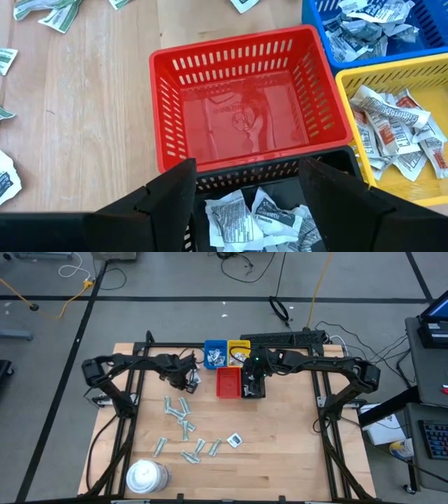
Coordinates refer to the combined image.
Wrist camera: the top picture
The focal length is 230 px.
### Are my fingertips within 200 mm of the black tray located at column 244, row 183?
Yes

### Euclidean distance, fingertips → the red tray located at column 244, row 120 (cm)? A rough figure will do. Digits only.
13

